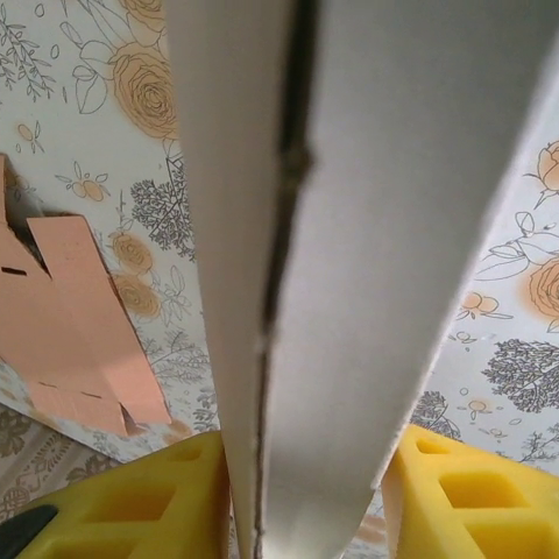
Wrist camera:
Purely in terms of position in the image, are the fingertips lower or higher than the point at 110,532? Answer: higher
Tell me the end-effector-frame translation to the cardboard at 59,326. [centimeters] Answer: 17.7 cm left; 9.9 cm down; 21.6 cm forward
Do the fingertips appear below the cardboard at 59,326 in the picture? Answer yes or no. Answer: yes
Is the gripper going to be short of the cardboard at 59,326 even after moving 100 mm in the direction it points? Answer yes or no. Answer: yes
